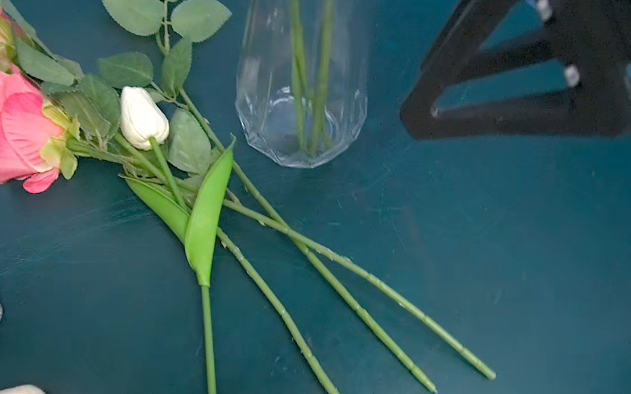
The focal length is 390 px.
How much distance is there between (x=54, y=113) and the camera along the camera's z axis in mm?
280

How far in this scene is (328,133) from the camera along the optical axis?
314mm

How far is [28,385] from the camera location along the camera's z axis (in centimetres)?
22.1

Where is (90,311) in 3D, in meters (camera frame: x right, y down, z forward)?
(-0.146, 0.071, 0.249)

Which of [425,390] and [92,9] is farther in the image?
[92,9]

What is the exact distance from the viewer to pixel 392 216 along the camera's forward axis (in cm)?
32.3

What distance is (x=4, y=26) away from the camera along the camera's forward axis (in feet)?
0.968

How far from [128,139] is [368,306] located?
0.211m

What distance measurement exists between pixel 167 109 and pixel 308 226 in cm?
15.9

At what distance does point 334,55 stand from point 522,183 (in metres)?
0.217

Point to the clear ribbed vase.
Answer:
(305, 60)

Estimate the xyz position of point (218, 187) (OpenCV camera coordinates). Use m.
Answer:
(-0.069, -0.004, 0.285)

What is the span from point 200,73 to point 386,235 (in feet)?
0.728

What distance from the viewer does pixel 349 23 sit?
25.8 centimetres

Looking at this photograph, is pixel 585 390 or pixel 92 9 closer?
pixel 585 390

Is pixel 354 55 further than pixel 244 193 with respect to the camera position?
No

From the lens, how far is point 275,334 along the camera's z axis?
0.840 ft

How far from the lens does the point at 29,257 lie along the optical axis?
264 mm
